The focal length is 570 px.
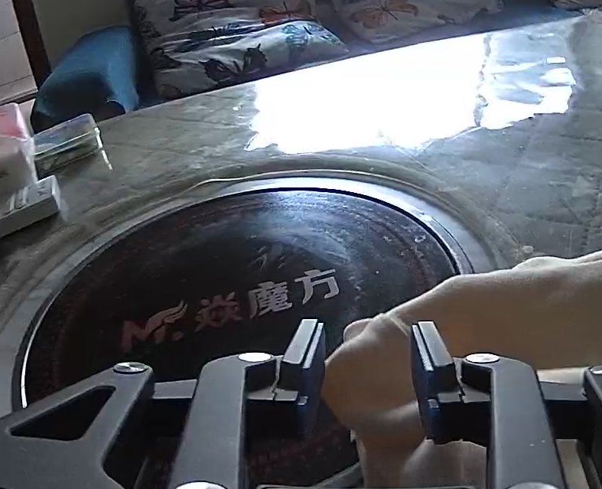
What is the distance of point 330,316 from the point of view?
0.267 m

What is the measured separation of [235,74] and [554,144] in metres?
1.387

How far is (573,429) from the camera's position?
90 millimetres

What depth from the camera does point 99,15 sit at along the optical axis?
1.912 metres

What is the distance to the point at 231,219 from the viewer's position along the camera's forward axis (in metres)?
0.354

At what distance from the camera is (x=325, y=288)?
283 millimetres

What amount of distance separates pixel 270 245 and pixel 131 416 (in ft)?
0.773

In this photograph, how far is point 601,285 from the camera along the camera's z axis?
0.183 m

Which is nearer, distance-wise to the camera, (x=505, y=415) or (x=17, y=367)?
(x=505, y=415)

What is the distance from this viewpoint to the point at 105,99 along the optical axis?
127.5 centimetres

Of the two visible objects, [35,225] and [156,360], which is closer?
[156,360]

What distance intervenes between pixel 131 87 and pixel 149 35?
1.137 feet

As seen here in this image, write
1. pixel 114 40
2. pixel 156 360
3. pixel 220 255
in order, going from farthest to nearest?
1. pixel 114 40
2. pixel 220 255
3. pixel 156 360

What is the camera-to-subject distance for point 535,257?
10.28 inches

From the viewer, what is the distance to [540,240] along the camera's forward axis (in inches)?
10.68

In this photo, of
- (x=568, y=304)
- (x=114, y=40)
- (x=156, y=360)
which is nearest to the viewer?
(x=568, y=304)

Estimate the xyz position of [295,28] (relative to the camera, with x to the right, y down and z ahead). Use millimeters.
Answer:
(-26, -674, 1702)

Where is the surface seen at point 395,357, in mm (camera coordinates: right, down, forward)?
(29, 35, 173)

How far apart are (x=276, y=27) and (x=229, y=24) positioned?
0.154 metres

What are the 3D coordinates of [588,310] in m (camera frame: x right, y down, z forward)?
(0.100, 0.025, 0.180)

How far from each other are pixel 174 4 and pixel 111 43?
297 millimetres

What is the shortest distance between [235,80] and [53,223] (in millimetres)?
1319

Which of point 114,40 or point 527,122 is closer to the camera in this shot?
point 527,122
